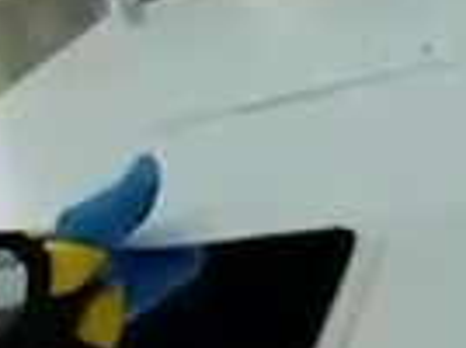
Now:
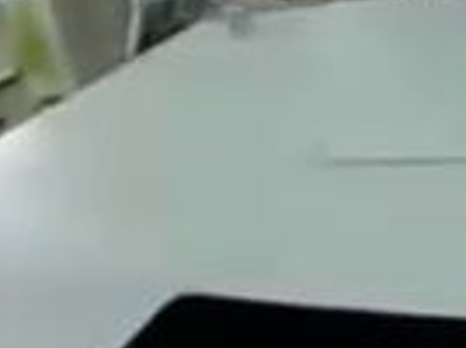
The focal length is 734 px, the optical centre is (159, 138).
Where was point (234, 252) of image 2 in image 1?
hidden
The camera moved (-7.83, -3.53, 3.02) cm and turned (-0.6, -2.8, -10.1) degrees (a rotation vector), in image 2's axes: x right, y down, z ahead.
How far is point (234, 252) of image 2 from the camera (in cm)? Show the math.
Same point in image 1: hidden, so can't triangulate
Depth by eye ≈ 52.0 cm
